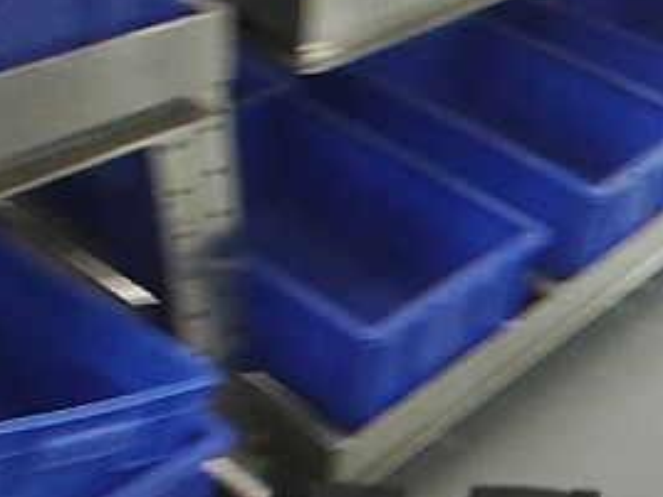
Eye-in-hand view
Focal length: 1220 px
Prompt: What is the true 3D distance from pixel (226,186) to pixel (164,265)? I need it in centimetres.
Response: 10

Prompt: Find the distance between pixel (342,149) and the camera. I need it in centimetres.
Response: 171

Prompt: 110 cm: is pixel (607,293) farther than that from the camera? (Y/N)
Response: Y

Prompt: Pixel (164,265) vs pixel (171,77), which is nearer the lens?
Response: pixel (171,77)

Prompt: Order pixel (8,426) and pixel (352,28) by distance to the camera: which is closest?
Response: pixel (8,426)

Prompt: At what distance from the camera does pixel (226,186) appear? I need it in centimetres.
Response: 125

